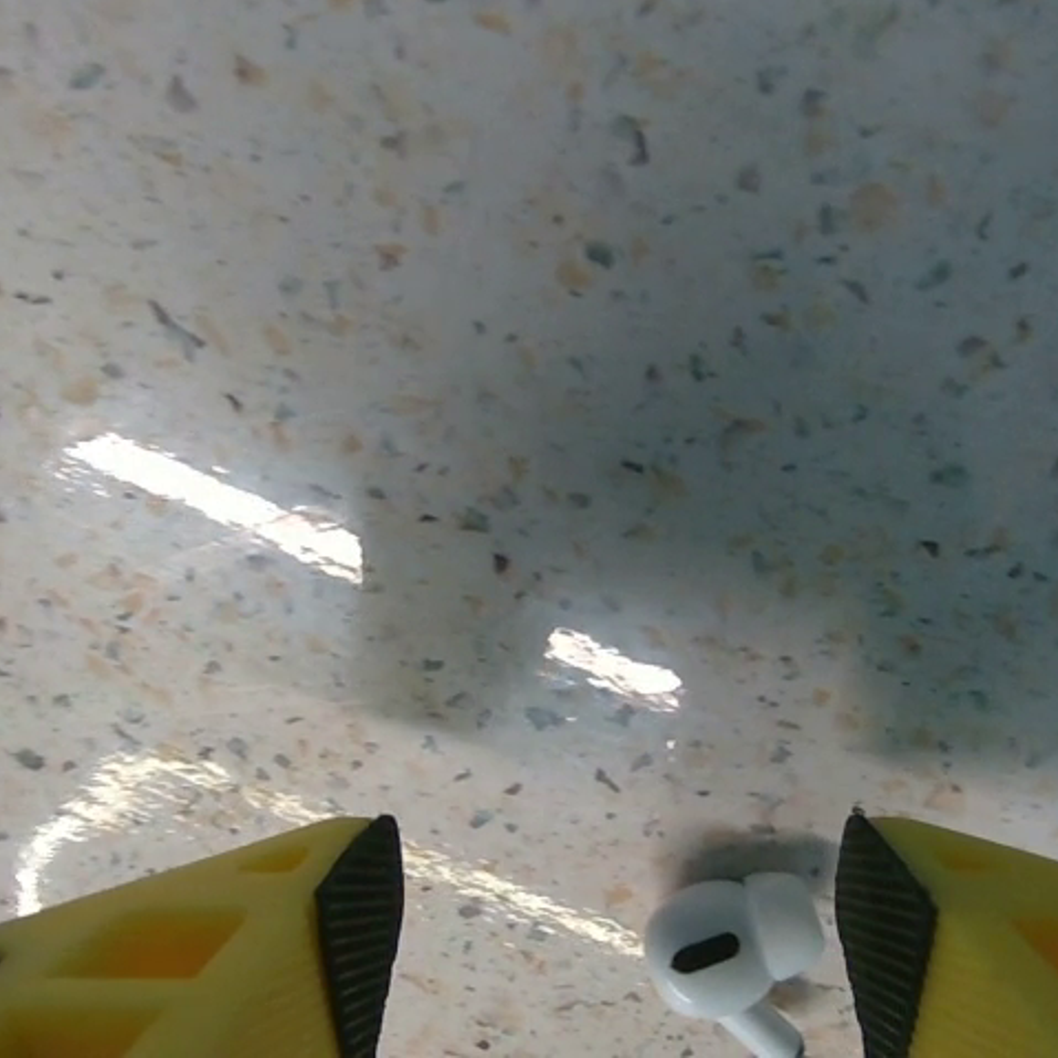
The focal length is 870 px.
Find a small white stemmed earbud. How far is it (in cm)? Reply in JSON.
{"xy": [725, 937], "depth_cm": 10.1}
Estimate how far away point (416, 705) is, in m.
0.106
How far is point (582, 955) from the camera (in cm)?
12.1
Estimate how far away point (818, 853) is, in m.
0.111
